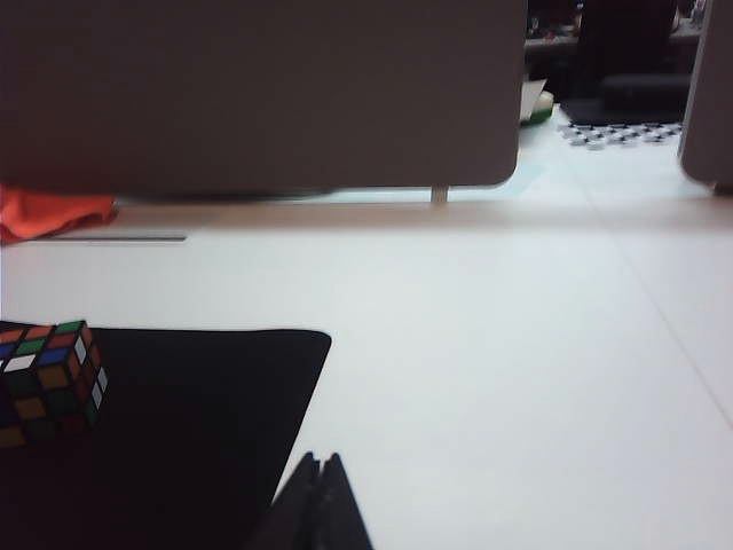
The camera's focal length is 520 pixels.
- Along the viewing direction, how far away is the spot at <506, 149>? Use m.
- I'd say 0.674 m.
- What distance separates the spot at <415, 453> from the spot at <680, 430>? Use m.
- approx 0.166 m
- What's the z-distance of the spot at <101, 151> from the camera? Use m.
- Maybe 0.764 m.
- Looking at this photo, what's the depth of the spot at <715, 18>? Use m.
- 0.577 m.
